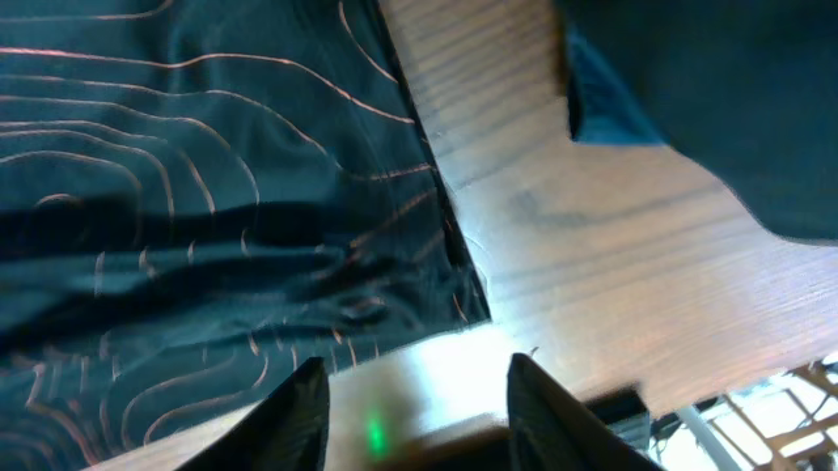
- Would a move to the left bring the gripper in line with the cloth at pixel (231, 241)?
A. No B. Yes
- B. Yes
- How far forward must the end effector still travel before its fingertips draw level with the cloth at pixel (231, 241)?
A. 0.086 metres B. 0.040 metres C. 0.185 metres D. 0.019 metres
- A. 0.086 metres
